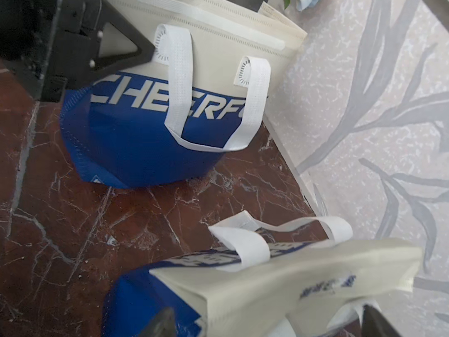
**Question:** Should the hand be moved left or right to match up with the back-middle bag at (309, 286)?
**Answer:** Right, judging by the image.

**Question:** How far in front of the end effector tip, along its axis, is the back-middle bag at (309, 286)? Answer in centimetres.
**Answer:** 5.7 centimetres in the pointing direction.

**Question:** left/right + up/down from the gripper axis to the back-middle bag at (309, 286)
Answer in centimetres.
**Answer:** It's 2.5 centimetres right and 5.3 centimetres down.

